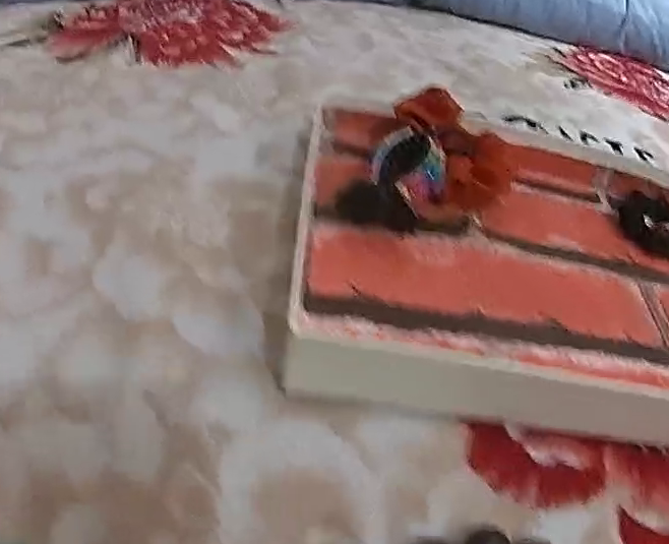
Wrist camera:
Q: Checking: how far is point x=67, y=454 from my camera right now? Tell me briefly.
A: Along the camera's viewing axis, point x=67, y=454 is 208 millimetres out.
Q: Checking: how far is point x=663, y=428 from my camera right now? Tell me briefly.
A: Along the camera's viewing axis, point x=663, y=428 is 242 millimetres out.
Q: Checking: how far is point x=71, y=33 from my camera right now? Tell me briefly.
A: Along the camera's viewing axis, point x=71, y=33 is 597 millimetres out.
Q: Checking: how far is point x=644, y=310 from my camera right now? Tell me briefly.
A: Along the camera's viewing axis, point x=644, y=310 is 331 millimetres out.
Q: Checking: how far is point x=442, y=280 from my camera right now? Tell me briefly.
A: Along the camera's viewing axis, point x=442, y=280 is 318 millimetres out.
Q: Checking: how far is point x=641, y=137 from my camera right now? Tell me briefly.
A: Along the camera's viewing axis, point x=641, y=137 is 544 millimetres out.
